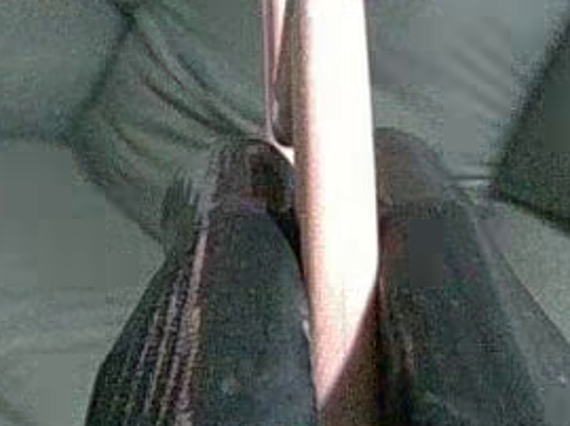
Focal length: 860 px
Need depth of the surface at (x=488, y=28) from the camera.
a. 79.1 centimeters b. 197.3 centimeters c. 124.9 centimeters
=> a.
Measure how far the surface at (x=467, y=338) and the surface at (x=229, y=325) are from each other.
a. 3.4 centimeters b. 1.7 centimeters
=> b.
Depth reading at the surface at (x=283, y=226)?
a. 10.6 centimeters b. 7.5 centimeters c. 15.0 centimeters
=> b.
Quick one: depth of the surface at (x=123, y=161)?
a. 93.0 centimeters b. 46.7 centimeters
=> a.
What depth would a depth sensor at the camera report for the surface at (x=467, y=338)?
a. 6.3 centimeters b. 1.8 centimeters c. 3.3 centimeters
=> a.
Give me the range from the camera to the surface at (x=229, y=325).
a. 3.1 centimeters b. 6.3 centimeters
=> b.
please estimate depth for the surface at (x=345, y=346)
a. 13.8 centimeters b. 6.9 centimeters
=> b.
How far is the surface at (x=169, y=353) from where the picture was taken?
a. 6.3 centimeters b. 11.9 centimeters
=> a.
